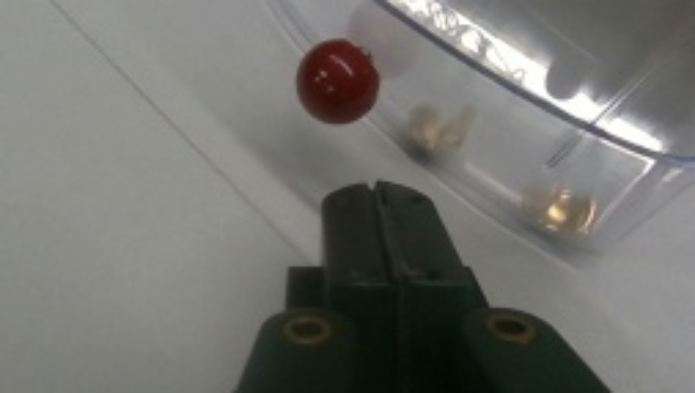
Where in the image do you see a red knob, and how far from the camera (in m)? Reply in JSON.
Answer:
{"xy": [336, 81], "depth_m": 0.118}

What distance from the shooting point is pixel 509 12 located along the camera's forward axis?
171 mm

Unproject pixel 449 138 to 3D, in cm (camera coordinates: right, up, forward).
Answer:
(2.5, 1.4, 15.2)

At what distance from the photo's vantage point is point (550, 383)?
0.204ft

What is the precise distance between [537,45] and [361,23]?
0.048 m

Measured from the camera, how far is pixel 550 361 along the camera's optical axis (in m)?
0.066

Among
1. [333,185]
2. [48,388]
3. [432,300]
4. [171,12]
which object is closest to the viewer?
[432,300]

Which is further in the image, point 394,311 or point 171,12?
point 171,12

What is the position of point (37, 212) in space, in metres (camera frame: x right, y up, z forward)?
(-0.075, -0.004, 0.140)

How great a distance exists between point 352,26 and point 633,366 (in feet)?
0.359

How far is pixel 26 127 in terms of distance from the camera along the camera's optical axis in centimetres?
15.0

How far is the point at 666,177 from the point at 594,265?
31 millimetres

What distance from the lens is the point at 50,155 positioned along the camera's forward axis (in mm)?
147

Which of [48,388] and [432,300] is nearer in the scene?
[432,300]

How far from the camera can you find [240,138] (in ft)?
0.493

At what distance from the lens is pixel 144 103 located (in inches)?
6.09

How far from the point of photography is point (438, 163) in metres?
0.148

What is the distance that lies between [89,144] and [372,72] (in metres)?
0.077
